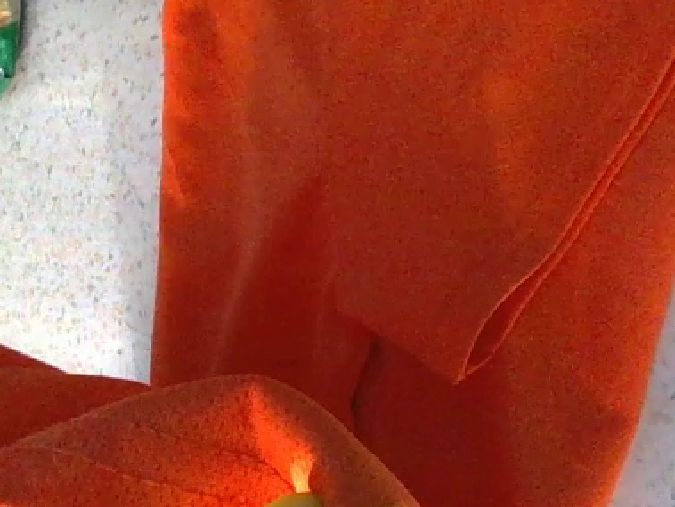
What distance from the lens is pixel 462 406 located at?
24.0 centimetres

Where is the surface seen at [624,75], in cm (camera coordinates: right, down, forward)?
(8.7, -5.4, 21.4)

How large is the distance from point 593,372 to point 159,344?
194mm

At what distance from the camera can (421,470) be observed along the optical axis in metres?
0.25

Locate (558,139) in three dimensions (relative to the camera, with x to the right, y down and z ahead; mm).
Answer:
(72, -37, 229)

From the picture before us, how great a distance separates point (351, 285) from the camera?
0.881 feet

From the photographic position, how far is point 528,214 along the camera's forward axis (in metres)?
0.23

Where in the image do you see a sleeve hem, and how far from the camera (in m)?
(608, 180), 0.216 m

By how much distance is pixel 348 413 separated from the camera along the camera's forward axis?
0.856 ft

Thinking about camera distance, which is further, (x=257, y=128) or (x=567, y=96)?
(x=257, y=128)

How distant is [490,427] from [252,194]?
14.1 cm

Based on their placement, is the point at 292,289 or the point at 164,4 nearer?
the point at 292,289

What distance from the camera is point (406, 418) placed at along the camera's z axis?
0.25m

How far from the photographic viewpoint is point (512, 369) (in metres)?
0.23

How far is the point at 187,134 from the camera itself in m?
0.32

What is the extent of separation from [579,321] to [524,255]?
27 mm

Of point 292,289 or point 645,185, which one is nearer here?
point 645,185

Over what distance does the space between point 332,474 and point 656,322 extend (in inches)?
5.98
